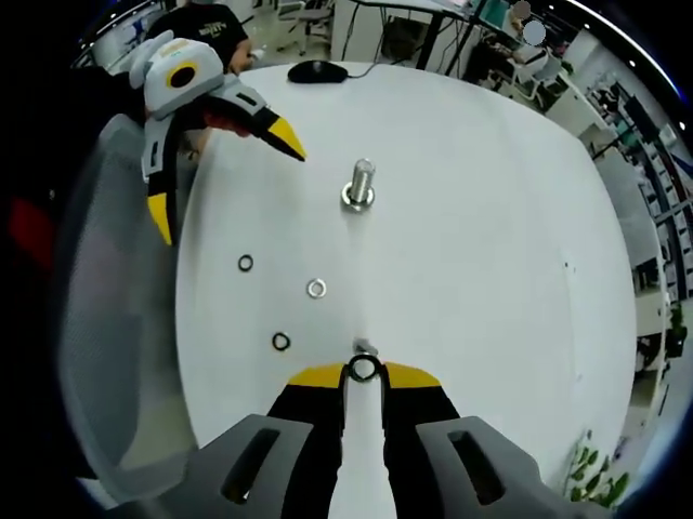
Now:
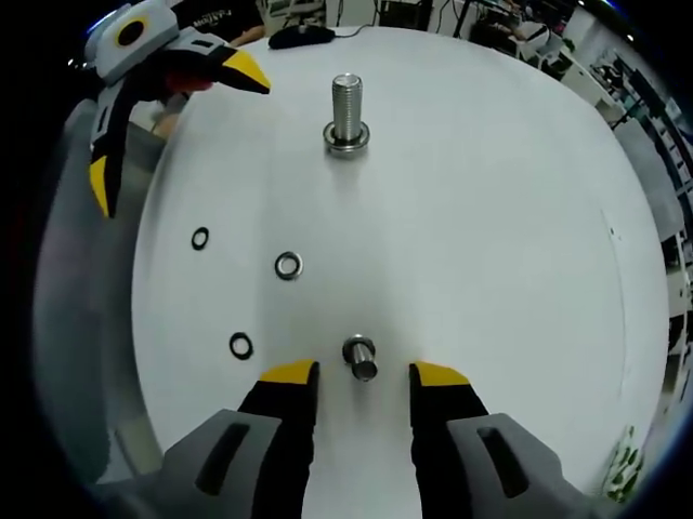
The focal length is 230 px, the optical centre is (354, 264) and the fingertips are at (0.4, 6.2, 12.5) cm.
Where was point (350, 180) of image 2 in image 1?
[359, 229]
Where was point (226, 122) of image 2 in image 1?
[256, 161]
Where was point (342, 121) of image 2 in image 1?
[357, 189]
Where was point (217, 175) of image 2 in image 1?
[253, 211]
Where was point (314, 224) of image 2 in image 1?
[333, 260]
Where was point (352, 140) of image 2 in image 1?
[362, 201]
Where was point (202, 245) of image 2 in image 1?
[247, 268]
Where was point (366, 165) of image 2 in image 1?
[371, 219]
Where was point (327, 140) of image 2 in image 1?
[343, 197]
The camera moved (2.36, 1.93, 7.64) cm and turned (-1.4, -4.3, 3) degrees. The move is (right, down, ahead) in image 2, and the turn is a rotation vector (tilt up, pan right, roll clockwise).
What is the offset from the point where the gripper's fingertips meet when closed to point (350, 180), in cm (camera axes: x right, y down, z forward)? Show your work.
Match in image 1: (359, 229)
Lens distortion: too large to triangulate
Estimated depth ≈ 16.3 cm
Right of the camera ≈ -0.3 cm
Down from the camera ≈ -6.3 cm
From the fingertips = (right, down, depth) - fingertips = (-0.3, -6.3, 16.3) - (0.4, 6.2, 12.5) = (-0.7, -12.5, 3.8) cm
Would the fingertips close on that exact spot? no
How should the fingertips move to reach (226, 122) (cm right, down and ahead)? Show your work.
Match in image 1: (256, 161)
Lens distortion: too large to triangulate
Estimated depth ≈ 18.4 cm
Right of the camera ≈ -13.7 cm
Down from the camera ≈ -15.3 cm
From the fingertips = (right, down, depth) - fingertips = (-13.7, -15.3, 18.4) - (0.4, 6.2, 12.5) = (-14.1, -21.5, 5.9) cm
Would the fingertips close on that exact spot? no
